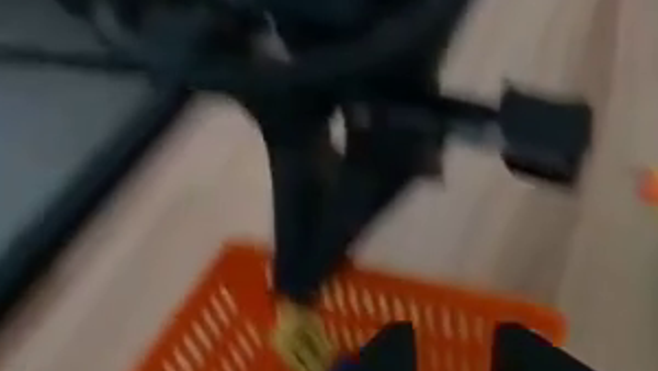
Q1. Checking: how far is the point at <126, 113> from my camera right now? (Unit: cm)
A1. 48.8 cm

Q2. distance camera the point at <58, 128>
(Unit: cm)
A2. 219.6 cm

Q3. Okay, the point at <277, 328> versus the point at <477, 20>: which one's closer to the camera?
A3. the point at <277, 328>

Q4. Please give distance of the yellow eraser seen at <301, 347> from the point at <477, 20>. (Unit: cm)
A4. 30.6 cm

Q5. the camera and the yellow eraser seen at <301, 347> more than 17 cm apart? Answer yes or no.
A5. yes

Q6. Looking at this photo, what's the depth of the point at <593, 255>? (Unit: cm)
A6. 33.5 cm

Q7. How far into the scene is the point at <461, 297>, counting from the camera? (Unit: cm)
A7. 26.7 cm

Q8. Where along the depth axis is the point at <457, 321>, counting from the camera? (Unit: cm)
A8. 27.5 cm

